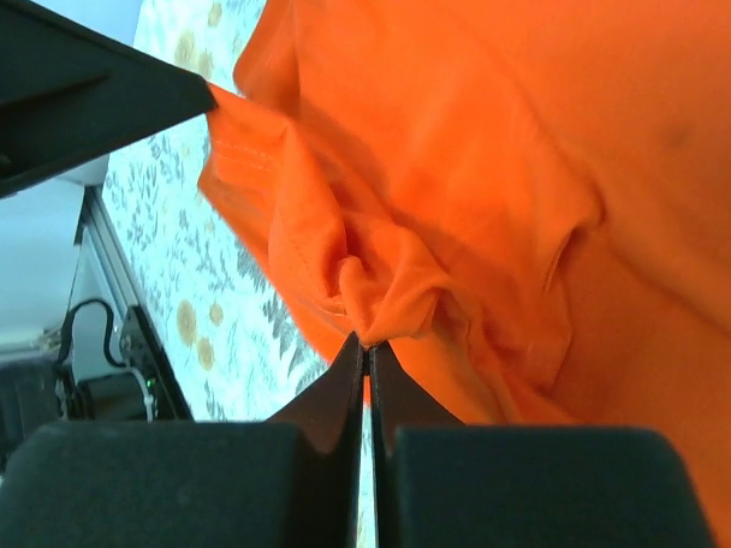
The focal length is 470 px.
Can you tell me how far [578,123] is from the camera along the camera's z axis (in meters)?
0.155

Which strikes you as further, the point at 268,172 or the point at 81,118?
the point at 268,172

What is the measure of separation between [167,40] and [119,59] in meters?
0.284

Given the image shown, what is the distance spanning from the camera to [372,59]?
218 mm

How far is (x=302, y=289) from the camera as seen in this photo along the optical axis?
0.173 metres

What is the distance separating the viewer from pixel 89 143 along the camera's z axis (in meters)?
0.165

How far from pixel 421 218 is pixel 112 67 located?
0.128 m

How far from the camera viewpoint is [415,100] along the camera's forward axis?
201 millimetres

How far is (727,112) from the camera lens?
128mm

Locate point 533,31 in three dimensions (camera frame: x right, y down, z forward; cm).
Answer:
(5.9, -8.5, 16.5)

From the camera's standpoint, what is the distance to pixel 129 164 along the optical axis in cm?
48.5

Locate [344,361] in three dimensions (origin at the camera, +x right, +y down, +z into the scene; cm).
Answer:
(-0.5, 2.1, 11.5)

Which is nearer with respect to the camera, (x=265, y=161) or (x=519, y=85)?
(x=519, y=85)

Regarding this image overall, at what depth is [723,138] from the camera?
0.422 ft

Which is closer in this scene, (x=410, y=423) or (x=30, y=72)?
(x=410, y=423)

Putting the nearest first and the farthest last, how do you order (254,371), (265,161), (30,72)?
1. (30,72)
2. (265,161)
3. (254,371)

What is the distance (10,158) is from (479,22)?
6.73 inches

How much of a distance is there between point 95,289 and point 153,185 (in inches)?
9.04

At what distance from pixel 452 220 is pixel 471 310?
0.144 ft

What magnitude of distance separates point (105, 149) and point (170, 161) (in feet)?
0.851

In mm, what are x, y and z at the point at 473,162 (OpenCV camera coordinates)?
(42, -43, 184)

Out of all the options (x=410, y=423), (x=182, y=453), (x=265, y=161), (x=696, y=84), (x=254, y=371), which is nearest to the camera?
(x=182, y=453)

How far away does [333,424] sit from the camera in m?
0.077
